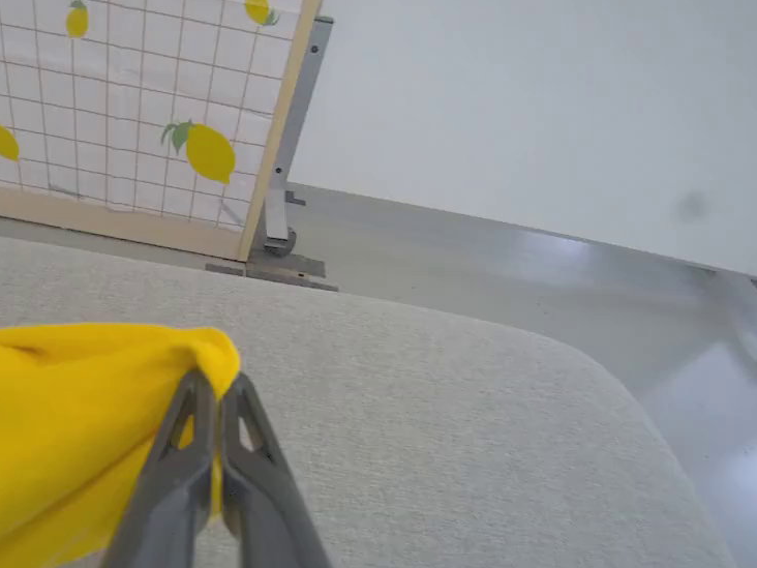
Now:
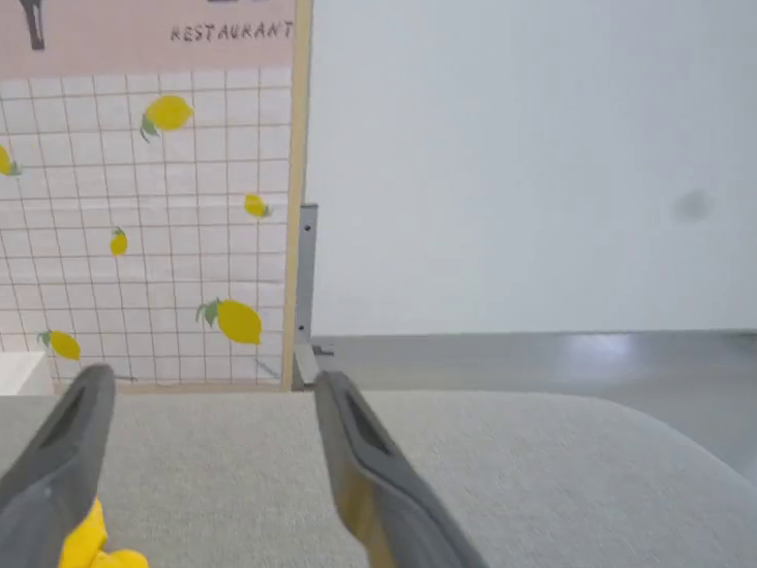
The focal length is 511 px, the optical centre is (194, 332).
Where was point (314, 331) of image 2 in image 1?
[291, 176]
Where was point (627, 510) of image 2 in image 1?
[569, 500]
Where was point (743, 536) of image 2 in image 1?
[669, 547]
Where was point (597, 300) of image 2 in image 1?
[585, 204]
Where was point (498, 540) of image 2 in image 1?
[435, 520]
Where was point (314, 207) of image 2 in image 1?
[329, 23]
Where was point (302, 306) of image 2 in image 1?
[286, 146]
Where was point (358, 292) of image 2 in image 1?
[348, 141]
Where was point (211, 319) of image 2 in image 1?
[179, 143]
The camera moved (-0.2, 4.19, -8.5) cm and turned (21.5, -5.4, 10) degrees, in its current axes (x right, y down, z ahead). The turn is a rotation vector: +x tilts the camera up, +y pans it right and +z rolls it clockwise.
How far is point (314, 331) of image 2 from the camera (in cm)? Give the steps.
Same point in image 1: (291, 176)
Lens distortion: small
With the camera's turn undone = (291, 176) rotated by (-21.5, 5.4, -10) degrees = (325, 352)
Parallax in y = 352 - 331 = 21 px
Pixels from centre = 352 - 332 = 20 px
Depth = (focal length · move down - pixels from centre · move ahead) / parallax = (511 · 4.19 - 20 · (-8.5)) / 21 = (2141.09 - (-170)) / 21 = 2311.09 / 21 = 110.1 cm
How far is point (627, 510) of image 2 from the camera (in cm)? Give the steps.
Same point in image 1: (569, 500)
Lens distortion: too large to triangulate
Depth ≈ 30.4 cm
